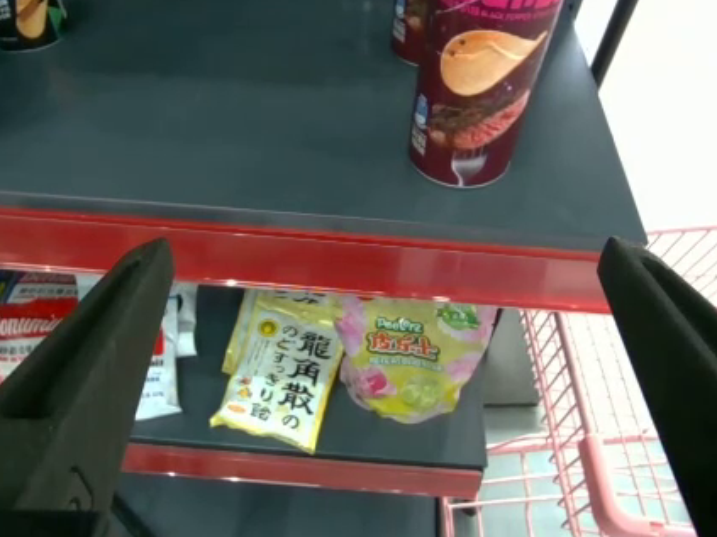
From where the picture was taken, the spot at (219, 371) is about 71.6 centimeters away.
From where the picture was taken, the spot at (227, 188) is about 33.8 centimeters away.
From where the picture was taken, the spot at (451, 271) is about 33.3 centimeters away.
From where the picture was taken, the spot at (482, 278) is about 33.5 centimeters away.
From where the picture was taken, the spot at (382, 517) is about 99.7 centimeters away.
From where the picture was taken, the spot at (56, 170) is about 34.5 centimeters away.
